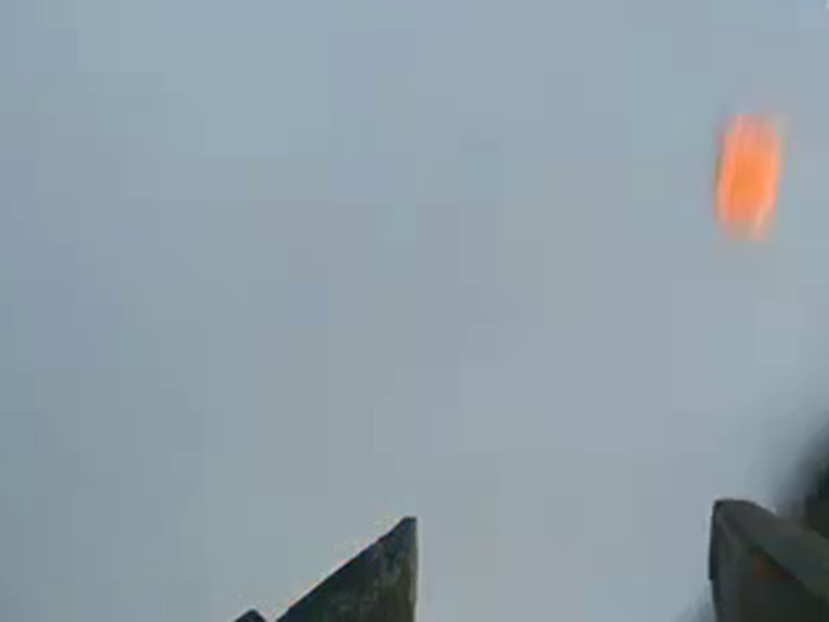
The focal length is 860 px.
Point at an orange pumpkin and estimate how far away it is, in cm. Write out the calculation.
Location: (748, 176)
Edges: (738, 233), (756, 116)
Apparent size = sqrt((756 - 738)^2 + (233 - 116)^2) = 118 px
Real size ≈ 4.2 cm
Depth = focal length * real size / apparent size = 860 * 4.2 / 118 = 30.6 cm
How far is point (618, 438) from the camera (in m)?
0.27
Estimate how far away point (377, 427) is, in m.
0.22
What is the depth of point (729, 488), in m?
0.31
